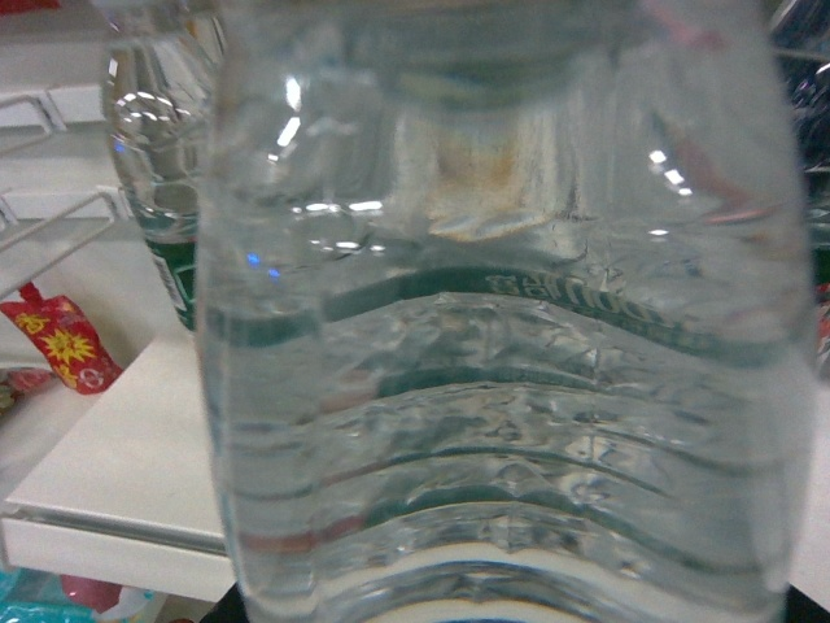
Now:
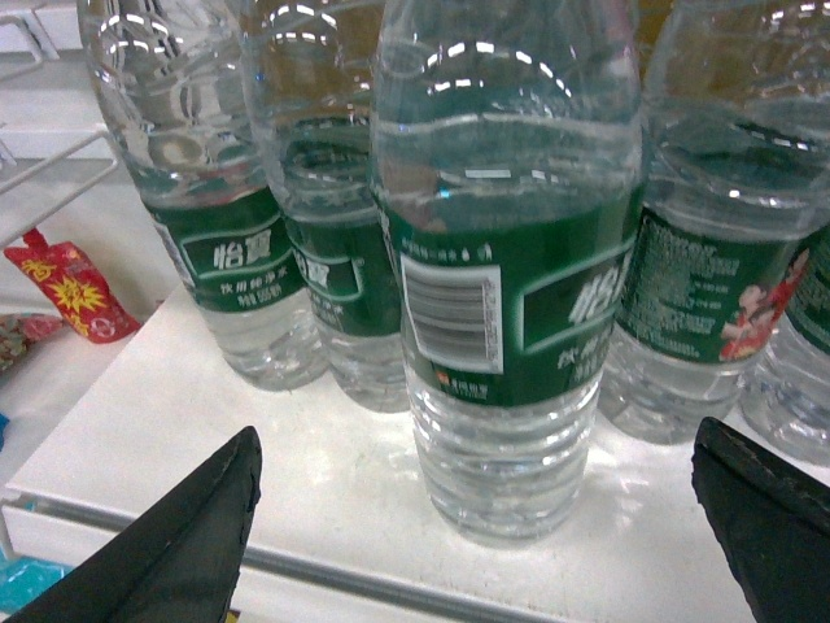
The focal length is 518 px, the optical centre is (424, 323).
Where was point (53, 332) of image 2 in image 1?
[42, 384]
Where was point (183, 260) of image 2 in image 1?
[177, 287]
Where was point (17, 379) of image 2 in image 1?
[3, 431]
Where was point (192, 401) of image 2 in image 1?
[180, 421]
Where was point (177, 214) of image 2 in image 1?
[173, 248]
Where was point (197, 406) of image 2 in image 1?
[185, 426]
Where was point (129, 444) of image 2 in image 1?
[121, 460]
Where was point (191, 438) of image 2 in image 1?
[178, 452]
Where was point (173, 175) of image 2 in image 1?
[172, 217]
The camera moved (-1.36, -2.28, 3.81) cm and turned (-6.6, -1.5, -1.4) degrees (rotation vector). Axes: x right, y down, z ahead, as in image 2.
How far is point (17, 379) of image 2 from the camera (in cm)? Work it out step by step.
Same point in image 1: (3, 431)
Lens distortion: small
Corrected for the turn = (3, 431) rotated by (6.6, 1.5, 1.4) degrees = (30, 359)
Shift in y = 359 - 379 = -20 px
Pixels from centre = 359 - 323 = 36 px
Depth = (focal length × move down - pixels from centre × move ahead) / shift = (518 × (-2.28) - 36 × 3.81) / (-20) = (-1181.04 - 137.16) / (-20) = -1318.2 / (-20) = 65.9 cm
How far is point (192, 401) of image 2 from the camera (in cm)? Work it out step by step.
Same point in image 1: (180, 421)
Lens distortion: small
Corrected for the turn = (180, 421) rotated by (6.6, 1.5, 1.4) degrees = (198, 354)
Shift in y = 354 - 401 = -47 px
Pixels from centre = 354 - 323 = 31 px
Depth = (focal length × move down - pixels from centre × move ahead) / shift = (518 × (-2.28) - 31 × 3.81) / (-47) = (-1181.04 - 118.11) / (-47) = -1299.15 / (-47) = 27.6 cm
